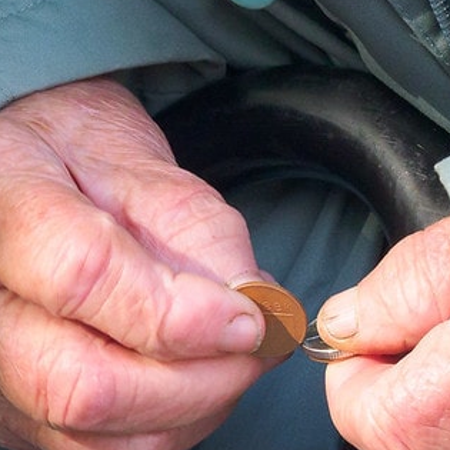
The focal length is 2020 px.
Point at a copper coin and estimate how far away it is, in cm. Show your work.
Position in the image: (277, 317)
Opposite edges: (262, 282), (290, 352)
Apparent size = √((290 − 262)² + (352 − 282)²) = 75 px
True size ≈ 2.0 cm
Depth = focal length × true size / apparent size = 2020 × 2.0 / 75 = 53.9 cm
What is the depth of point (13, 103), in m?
0.599
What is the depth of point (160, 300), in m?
0.520
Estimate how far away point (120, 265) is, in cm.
52.2
